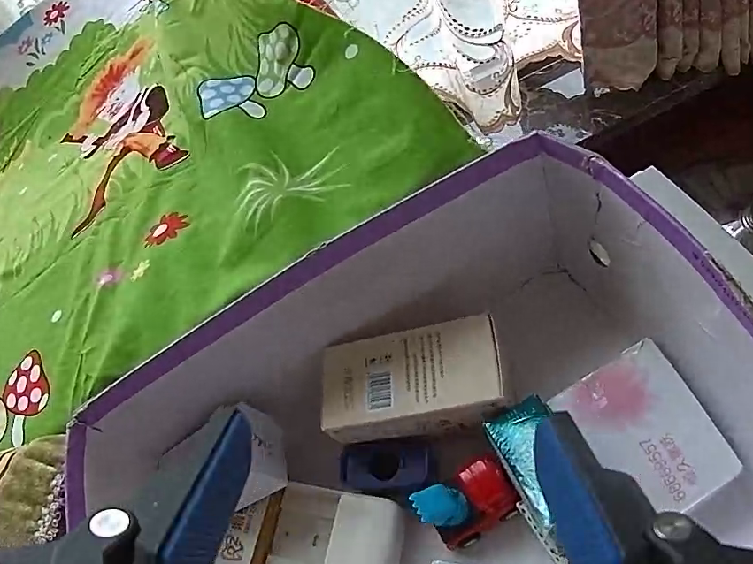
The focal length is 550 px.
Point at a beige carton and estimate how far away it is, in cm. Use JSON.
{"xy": [411, 374], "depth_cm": 26.9}
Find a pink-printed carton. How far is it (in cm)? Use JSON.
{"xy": [661, 422], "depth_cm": 23.3}
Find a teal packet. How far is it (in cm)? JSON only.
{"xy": [515, 431], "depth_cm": 24.6}
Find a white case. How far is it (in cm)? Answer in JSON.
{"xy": [342, 546], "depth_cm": 26.1}
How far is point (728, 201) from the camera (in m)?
0.864
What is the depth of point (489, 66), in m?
0.827
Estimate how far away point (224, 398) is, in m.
0.295
